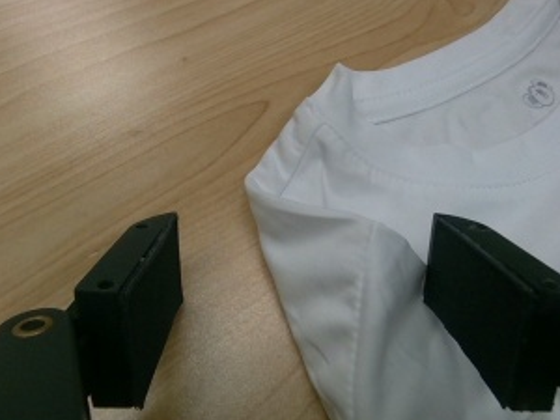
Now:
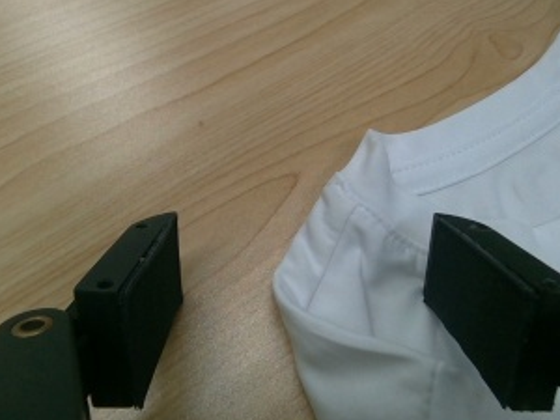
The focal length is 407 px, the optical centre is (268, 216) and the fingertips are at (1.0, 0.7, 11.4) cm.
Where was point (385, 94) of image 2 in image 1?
[349, 40]
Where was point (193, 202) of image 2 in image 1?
[174, 121]
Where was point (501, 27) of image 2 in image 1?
out of view
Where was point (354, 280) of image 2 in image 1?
[317, 187]
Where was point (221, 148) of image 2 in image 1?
[202, 78]
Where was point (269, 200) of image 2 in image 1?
[243, 121]
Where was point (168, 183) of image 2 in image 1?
[153, 106]
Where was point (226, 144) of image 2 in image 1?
[206, 76]
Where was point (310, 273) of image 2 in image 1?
[279, 178]
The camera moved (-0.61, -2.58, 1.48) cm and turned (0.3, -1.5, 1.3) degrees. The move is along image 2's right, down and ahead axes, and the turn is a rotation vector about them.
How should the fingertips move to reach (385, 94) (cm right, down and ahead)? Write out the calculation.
Same point in image 1: (349, 40)
Lens distortion: small
Corrected for the turn = (349, 40) rotated by (-0.3, 1.5, -1.3) degrees = (356, 40)
Disparity in y = 40 - 94 = -54 px
Pixels from centre = 40 - 216 = -176 px
Depth = (focal length × move down - pixels from centre × move ahead) / disparity = (407 × (-2.58) - (-176) × 1.48) / (-54) = (-1050.06 - (-260.48)) / (-54) = -789.58 / (-54) = 14.6 cm
Right of the camera = (x - centre x) × depth / focal length = (385 - 268) × 14.6 / 407 = 4.2 cm
Down from the camera = (y - centre y) × depth / focal length = (94 - 216) × 14.6 / 407 = -4.4 cm
Offset = (right, down, depth) - fingertips = (4.2, -4.4, 14.6) - (1.0, 0.7, 11.4) = (3.2, -5.1, 3.2) cm
Between the fingers? no
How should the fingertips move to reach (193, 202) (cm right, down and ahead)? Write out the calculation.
Same point in image 1: (174, 121)
Lens distortion: small
Corrected for the turn = (174, 121) rotated by (-0.3, 1.5, -1.3) degrees = (183, 126)
Disparity in y = 126 - 202 = -76 px
Pixels from centre = 126 - 216 = -90 px
Depth = (focal length × move down - pixels from centre × move ahead) / disparity = (407 × (-2.58) - (-90) × 1.48) / (-76) = (-1050.06 - (-133.2)) / (-76) = -916.86 / (-76) = 12.1 cm
Right of the camera = (x - centre x) × depth / focal length = (193 - 268) × 12.1 / 407 = -2.2 cm
Down from the camera = (y - centre y) × depth / focal length = (202 - 216) × 12.1 / 407 = -0.4 cm
Offset = (right, down, depth) - fingertips = (-2.2, -0.4, 12.1) - (1.0, 0.7, 11.4) = (-3.2, -1.1, 0.7) cm
Between the fingers? maybe
